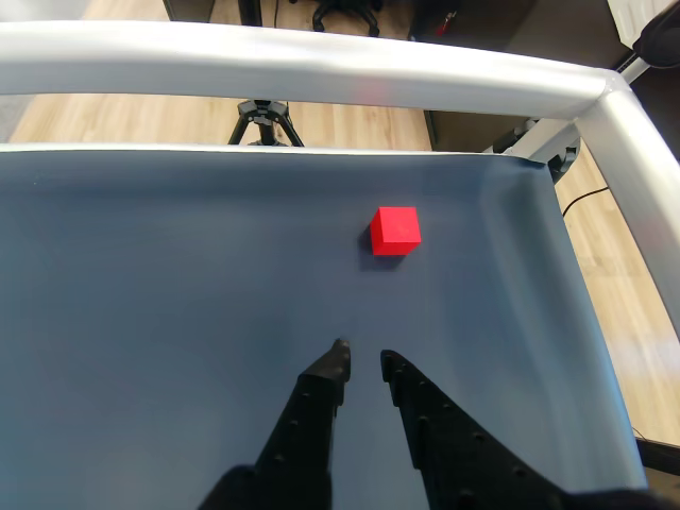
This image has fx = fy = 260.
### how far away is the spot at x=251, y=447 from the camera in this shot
That's 18.9cm.

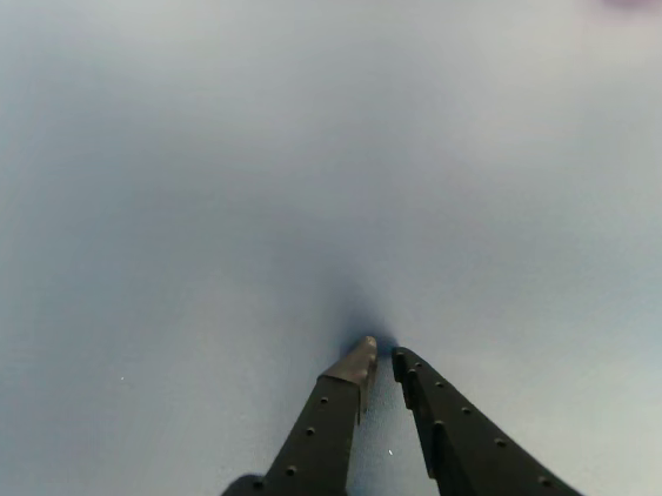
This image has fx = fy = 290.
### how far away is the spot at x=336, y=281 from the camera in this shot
That's 11.1cm.

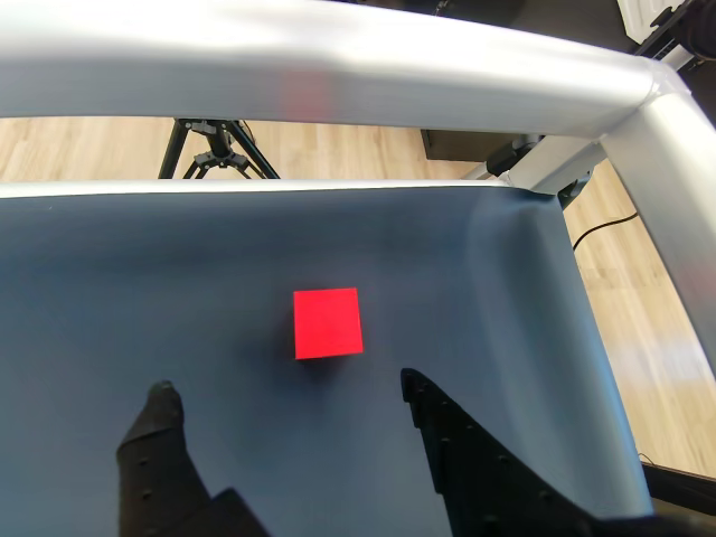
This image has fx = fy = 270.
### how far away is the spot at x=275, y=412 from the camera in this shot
That's 16.5cm.

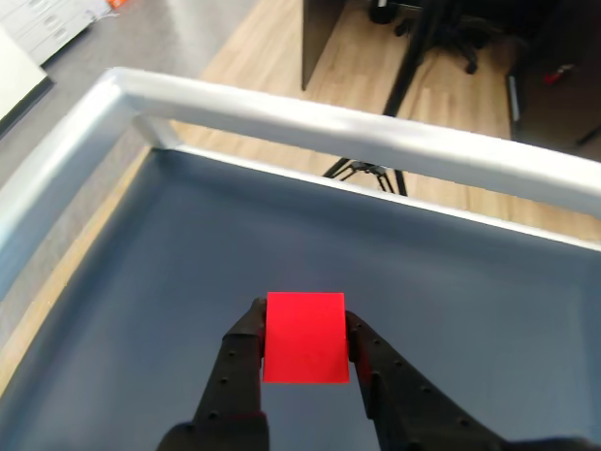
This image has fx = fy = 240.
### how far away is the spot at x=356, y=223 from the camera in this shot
That's 27.9cm.

